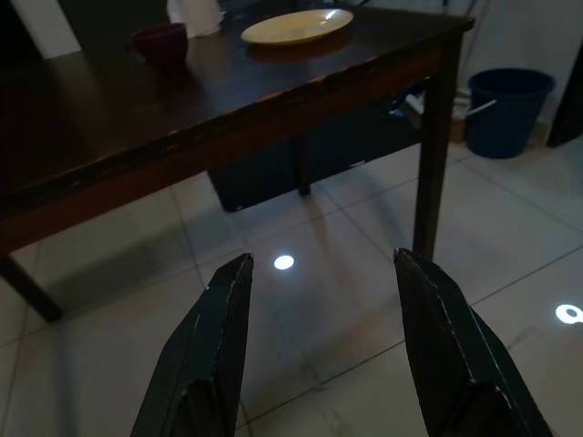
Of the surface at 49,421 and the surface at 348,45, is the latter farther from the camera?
No
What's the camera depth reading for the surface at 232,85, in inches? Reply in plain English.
The camera is 21.5 in from the surface at 232,85.
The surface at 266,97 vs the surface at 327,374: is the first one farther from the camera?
No
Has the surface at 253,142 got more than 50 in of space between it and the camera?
No
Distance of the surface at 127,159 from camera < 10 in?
No
